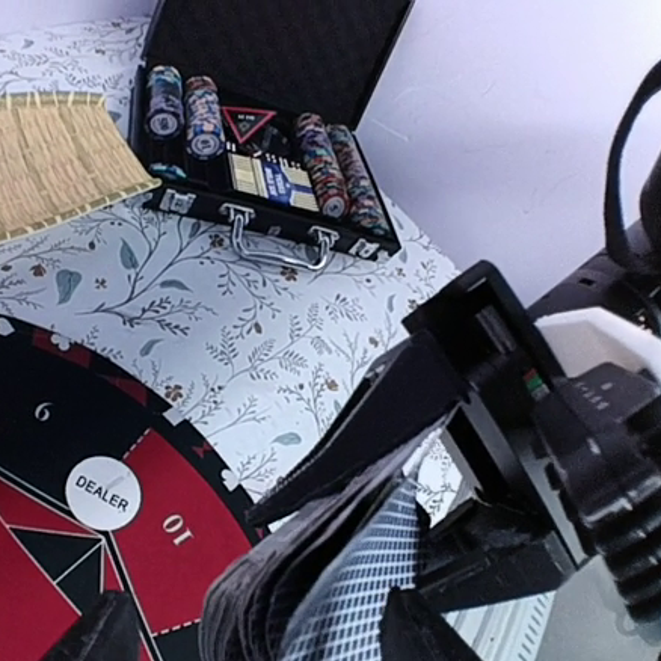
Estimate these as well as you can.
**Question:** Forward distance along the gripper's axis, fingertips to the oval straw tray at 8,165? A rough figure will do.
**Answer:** 34 cm.

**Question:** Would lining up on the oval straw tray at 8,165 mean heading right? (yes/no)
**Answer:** No.

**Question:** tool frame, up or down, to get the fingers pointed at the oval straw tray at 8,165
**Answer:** Up.

